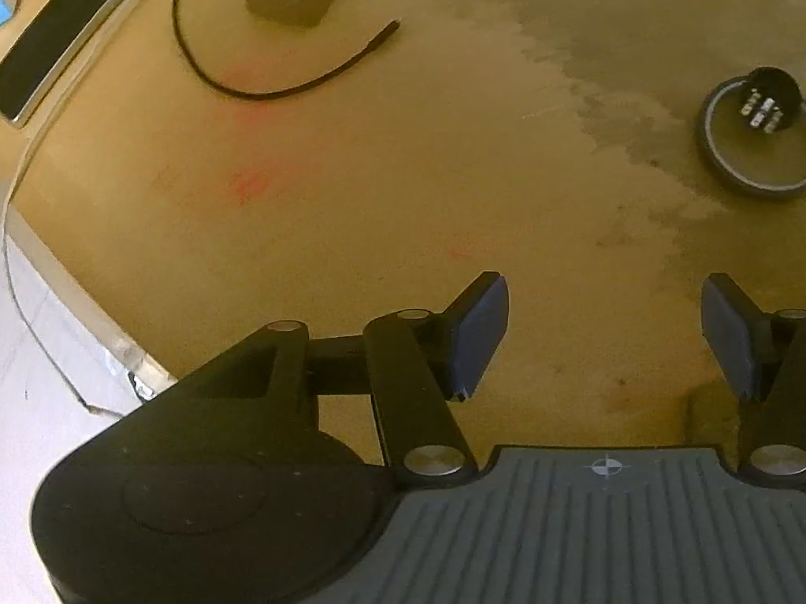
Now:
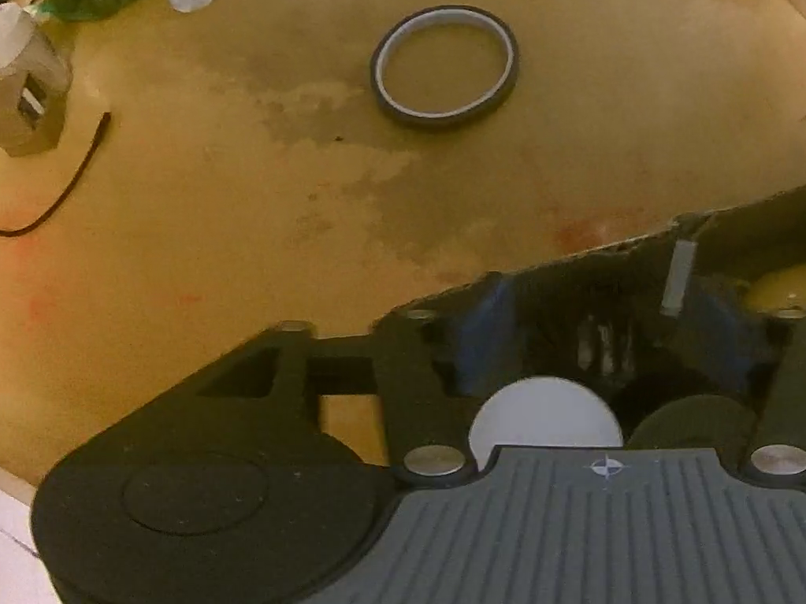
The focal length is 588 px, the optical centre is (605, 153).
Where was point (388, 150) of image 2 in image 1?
[699, 192]
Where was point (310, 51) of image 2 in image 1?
[638, 62]
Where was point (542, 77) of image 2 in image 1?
out of view
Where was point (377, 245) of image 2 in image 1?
[671, 277]
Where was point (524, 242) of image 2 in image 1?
hidden
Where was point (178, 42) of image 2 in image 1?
out of view
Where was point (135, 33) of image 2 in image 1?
out of view
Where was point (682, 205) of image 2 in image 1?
out of view
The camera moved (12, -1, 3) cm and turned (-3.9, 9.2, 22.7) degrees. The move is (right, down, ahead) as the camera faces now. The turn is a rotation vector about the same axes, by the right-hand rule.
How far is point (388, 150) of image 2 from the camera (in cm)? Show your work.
Same point in image 1: (699, 192)
Lens distortion: too large to triangulate
Estimated depth ≈ 30.5 cm
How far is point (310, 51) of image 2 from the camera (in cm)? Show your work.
Same point in image 1: (638, 62)
Lens distortion: too large to triangulate
Estimated depth ≈ 33.2 cm
